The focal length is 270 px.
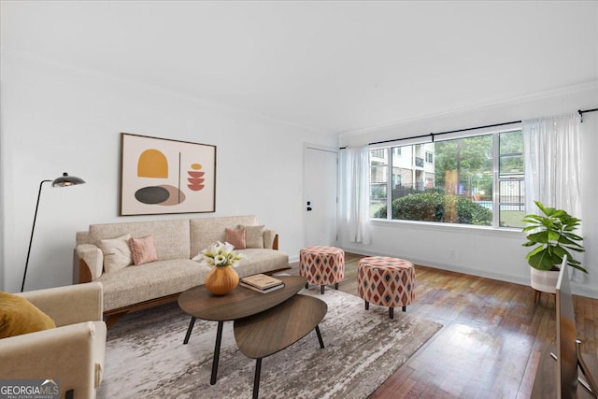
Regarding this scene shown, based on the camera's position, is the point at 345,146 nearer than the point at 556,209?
No

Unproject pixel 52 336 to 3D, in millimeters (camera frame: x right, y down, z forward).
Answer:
(-1009, 563, 1125)

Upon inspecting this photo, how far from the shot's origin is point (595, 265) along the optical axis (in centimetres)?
325

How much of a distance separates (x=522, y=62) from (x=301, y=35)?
2.26 meters

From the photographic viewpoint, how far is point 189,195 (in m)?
3.74

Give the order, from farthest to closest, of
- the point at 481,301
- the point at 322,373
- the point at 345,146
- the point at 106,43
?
the point at 345,146
the point at 481,301
the point at 106,43
the point at 322,373

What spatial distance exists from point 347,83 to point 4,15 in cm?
306

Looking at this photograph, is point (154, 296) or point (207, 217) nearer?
point (154, 296)

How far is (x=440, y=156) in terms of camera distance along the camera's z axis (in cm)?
469

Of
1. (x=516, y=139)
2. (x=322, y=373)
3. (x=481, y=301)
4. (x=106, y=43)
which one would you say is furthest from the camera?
(x=516, y=139)

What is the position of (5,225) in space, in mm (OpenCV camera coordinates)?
(-2802, 249, 2617)

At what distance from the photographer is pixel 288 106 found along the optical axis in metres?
4.11

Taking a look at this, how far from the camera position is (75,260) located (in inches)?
106

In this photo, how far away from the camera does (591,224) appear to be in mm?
3279

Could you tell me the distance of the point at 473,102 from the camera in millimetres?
3885

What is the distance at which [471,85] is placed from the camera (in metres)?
3.31

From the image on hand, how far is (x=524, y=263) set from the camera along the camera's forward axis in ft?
12.2

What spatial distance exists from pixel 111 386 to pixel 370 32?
3.14 m

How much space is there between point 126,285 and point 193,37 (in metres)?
2.22

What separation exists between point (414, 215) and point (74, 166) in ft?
16.4

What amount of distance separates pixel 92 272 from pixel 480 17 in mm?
3799

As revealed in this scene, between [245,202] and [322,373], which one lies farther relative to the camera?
[245,202]

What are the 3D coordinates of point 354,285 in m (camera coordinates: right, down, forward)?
(0.74, 1.15, 3.67)
